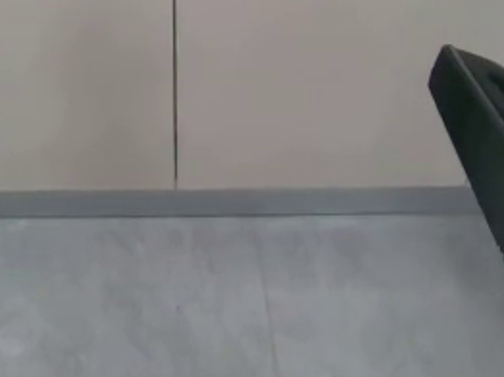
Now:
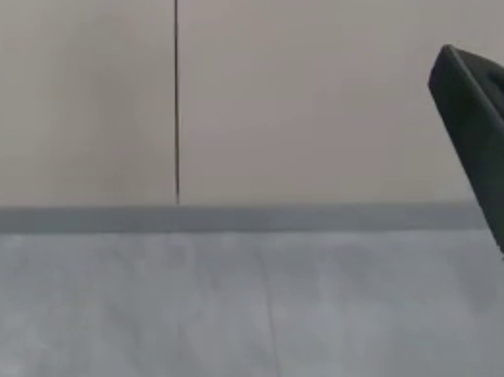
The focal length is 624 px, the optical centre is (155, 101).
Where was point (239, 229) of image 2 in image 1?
[236, 215]
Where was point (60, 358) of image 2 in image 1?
[61, 339]
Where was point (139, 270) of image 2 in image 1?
[138, 254]
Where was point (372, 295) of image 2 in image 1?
[366, 278]
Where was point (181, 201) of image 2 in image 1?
[179, 185]
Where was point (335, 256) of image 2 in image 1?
[331, 241]
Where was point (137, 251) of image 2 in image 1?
[136, 235]
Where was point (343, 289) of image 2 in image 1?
[338, 272]
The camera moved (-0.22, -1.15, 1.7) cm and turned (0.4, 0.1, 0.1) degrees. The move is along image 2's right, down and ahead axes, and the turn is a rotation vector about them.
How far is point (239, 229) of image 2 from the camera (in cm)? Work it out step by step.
In image 1: (236, 215)
Lens distortion: small
With the camera's turn undone = (236, 215) rotated by (-0.4, -0.1, -0.1) degrees = (235, 219)
Disparity in y = 219 - 229 = -10 px
Pixels from centre = 219 - 101 = 118 px
Depth = (focal length * move down - pixels from centre * move ahead) / disparity = (624 * (-1.15) - 118 * 1.7) / (-10) = (-717.6 - 200.6) / (-10) = -918.2 / (-10) = 91.8 cm
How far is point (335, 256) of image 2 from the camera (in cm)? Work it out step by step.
In image 1: (331, 241)
Lens distortion: small
With the camera's turn undone = (331, 241) rotated by (-0.4, -0.1, -0.1) degrees = (330, 245)
Disparity in y = 245 - 256 = -11 px
Pixels from centre = 245 - 101 = 144 px
Depth = (focal length * move down - pixels from centre * move ahead) / disparity = (624 * (-1.15) - 144 * 1.7) / (-11) = (-717.6 - 244.8) / (-11) = -962.4 / (-11) = 87.5 cm
